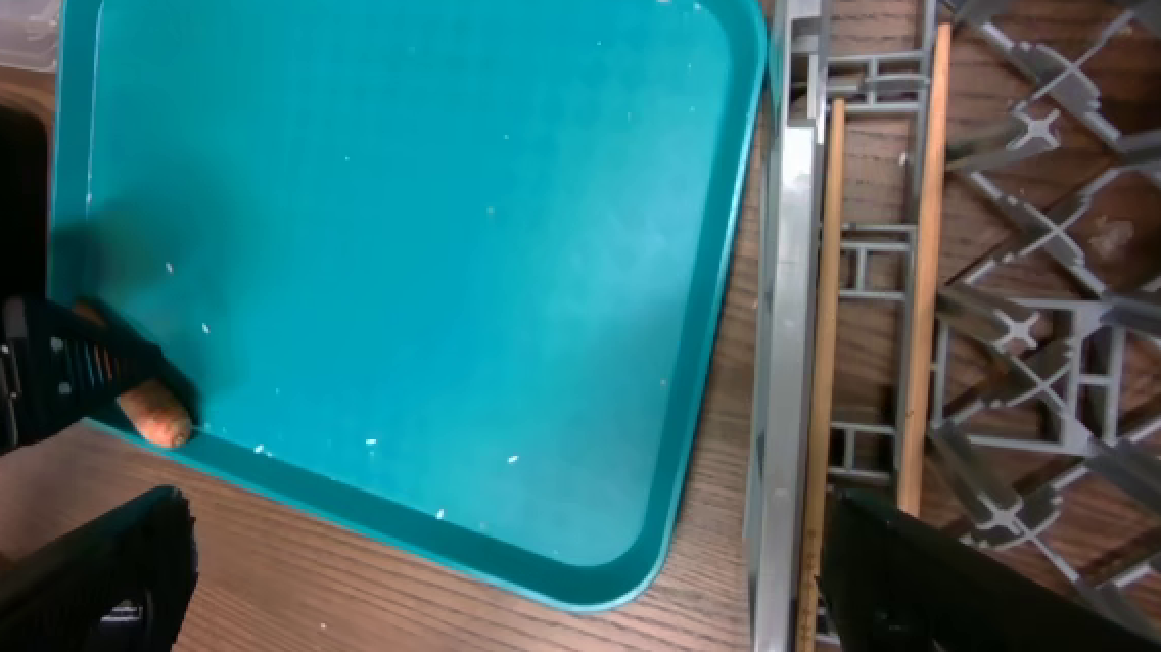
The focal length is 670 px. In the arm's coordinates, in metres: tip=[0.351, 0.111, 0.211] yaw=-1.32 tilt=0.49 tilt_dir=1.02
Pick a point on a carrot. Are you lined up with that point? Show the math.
Carrot: pixel (156, 413)
Going straight down, the gripper lands at: (677, 321)
Error right in the image ≈ -0.293 m
Error up in the image ≈ -0.068 m
Image right, in the arm's axes = (cos(yaw), sin(yaw)) = (cos(-1.32), sin(-1.32)) = (0.248, -0.969)
Image up, in the arm's axes = (-sin(yaw), cos(yaw)) = (0.969, 0.248)
Move = error right × image right + error up × image up = -0.293 × (0.248, -0.969) + (-0.068) × (0.969, 0.248) = (-0.139, 0.267) m
Target = tip + move = (0.351, 0.111) + (-0.139, 0.267) = (0.212, 0.378) m
Length of the move = √((-0.139)² + 0.267²) = 0.301 m
Lined up (within 0.02 m)? 0.301 ≥ 0.02, so no
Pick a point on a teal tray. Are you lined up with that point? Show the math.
Teal tray: pixel (401, 137)
Going straight down, the gripper lands at: (677, 321)
Error right in the image ≈ -0.141 m
Error up in the image ≈ 0.087 m
Image right, in the arm's axes = (cos(yaw), sin(yaw)) = (cos(-1.32), sin(-1.32)) = (0.248, -0.969)
Image up, in the arm's axes = (-sin(yaw), cos(yaw)) = (0.969, 0.248)
Move = error right × image right + error up × image up = -0.141 × (0.248, -0.969) + 0.087 × (0.969, 0.248) = (0.049, 0.158) m
Target = tip + move = (0.351, 0.111) + (0.049, 0.158) = (0.400, 0.269) m
Length of the move = √(0.049² + 0.158²) = 0.165 m
Lined up (within 0.02 m)? 0.165 ≥ 0.02, so no
